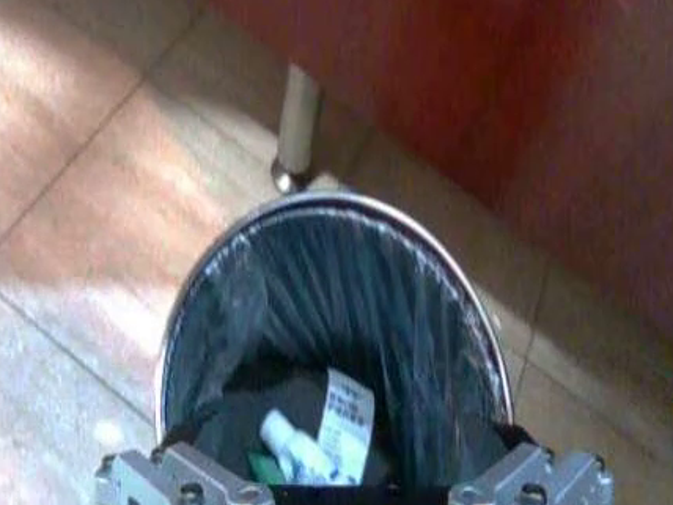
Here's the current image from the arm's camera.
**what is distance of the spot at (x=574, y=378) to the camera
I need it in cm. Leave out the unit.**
68.2

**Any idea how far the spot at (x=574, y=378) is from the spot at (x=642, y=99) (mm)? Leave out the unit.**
373

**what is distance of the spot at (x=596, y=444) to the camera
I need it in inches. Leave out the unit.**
25.6

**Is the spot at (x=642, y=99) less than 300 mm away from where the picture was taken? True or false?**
false

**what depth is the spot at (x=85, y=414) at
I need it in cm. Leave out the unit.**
52.4

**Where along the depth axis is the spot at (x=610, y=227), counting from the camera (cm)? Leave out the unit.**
45.2

